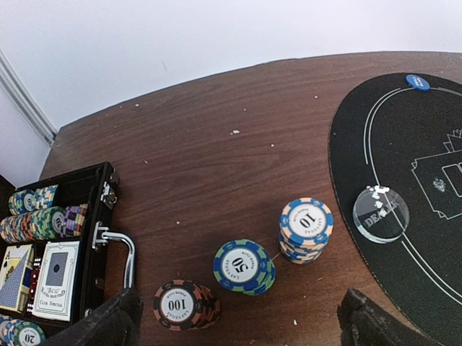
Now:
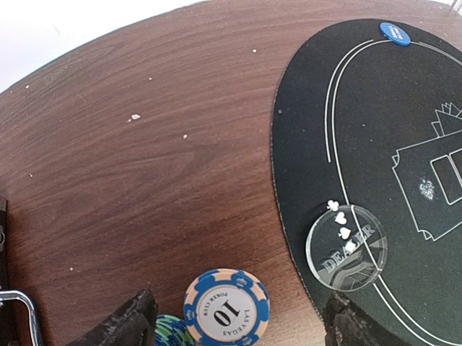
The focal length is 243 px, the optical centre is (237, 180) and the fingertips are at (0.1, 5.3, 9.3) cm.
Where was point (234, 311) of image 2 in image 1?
[312, 219]
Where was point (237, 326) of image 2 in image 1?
[313, 227]
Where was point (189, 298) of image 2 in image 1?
[285, 211]
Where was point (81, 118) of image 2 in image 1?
[192, 129]
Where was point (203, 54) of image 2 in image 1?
[280, 97]
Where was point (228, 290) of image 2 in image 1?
[309, 207]
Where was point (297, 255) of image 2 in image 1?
[346, 216]
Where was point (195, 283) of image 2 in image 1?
[289, 203]
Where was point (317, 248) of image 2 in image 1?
[360, 211]
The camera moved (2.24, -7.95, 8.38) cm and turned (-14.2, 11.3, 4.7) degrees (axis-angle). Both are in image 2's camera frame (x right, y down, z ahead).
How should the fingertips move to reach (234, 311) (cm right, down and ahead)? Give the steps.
Same point in image 1: (312, 219)
Lens distortion: noticeable, but triangulation still works here
Without the rotation = (312, 219) rotated by (14.2, -11.3, -4.7) degrees = (262, 154)
Disparity in y = 154 − 311 = -157 px
Pixels from centre = 154 − 180 = -26 px
Depth = (focal length × move down − pixels from centre × move ahead) ÷ disparity = (243 × (-7.95) − (-26) × 8.38) ÷ (-157) = (-1931.85 − (-217.88)) ÷ (-157) = -1713.97 ÷ (-157) = 10.9 cm
Right of the camera ≈ -0.1 cm
Down from the camera ≈ 6.5 cm
Offset = (right, down, depth) − fingertips = (-0.1, 6.5, 10.9) − (0.1, 5.3, 9.3) = (-0.2, 1.2, 1.6) cm
Would the fingertips close on that exact spot? maybe
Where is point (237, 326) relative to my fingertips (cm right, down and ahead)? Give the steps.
Same point in image 1: (313, 227)
Lens distortion: too large to triangulate
Depth ≈ 9.8 cm
Right of the camera ≈ 0.0 cm
Down from the camera ≈ 6.7 cm
Offset = (right, down, depth) − fingertips = (0.0, 6.7, 9.8) − (0.1, 5.3, 9.3) = (-0.1, 1.4, 0.5) cm
Would the fingertips close on that exact spot? maybe
